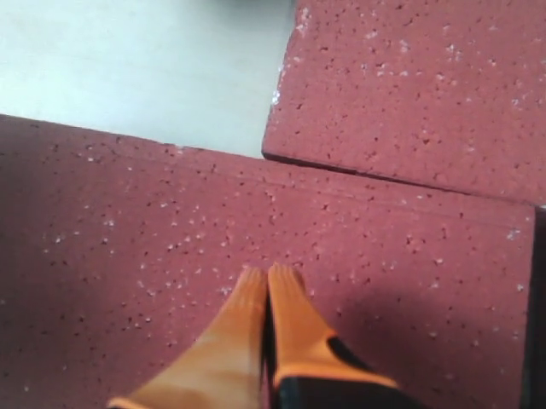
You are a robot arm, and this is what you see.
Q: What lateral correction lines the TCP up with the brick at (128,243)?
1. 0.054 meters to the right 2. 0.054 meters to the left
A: 2
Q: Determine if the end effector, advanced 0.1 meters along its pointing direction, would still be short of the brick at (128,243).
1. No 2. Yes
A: 1
